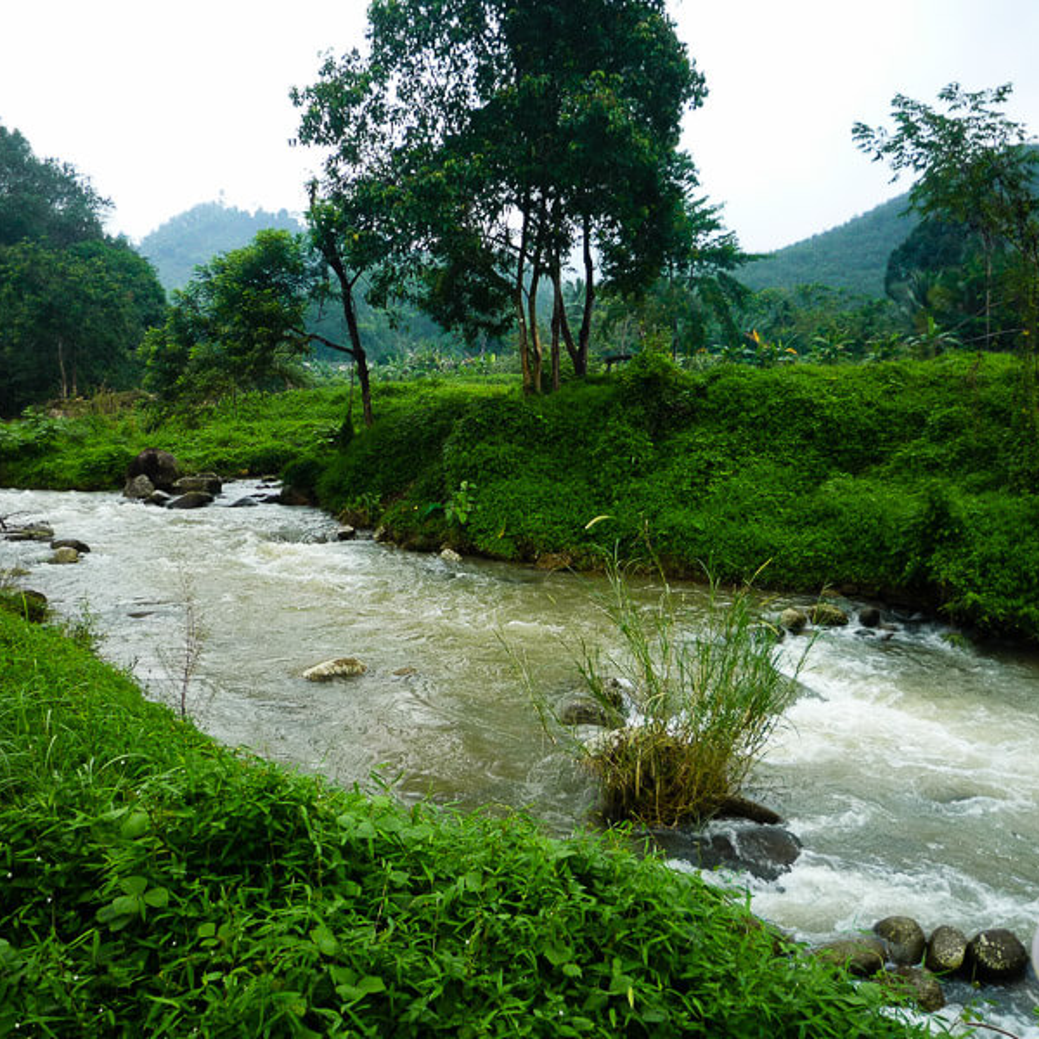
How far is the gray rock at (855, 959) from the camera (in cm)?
311.3
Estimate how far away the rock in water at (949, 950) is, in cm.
318.5
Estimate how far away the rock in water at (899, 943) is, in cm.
331.2
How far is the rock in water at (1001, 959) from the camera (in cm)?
312.9
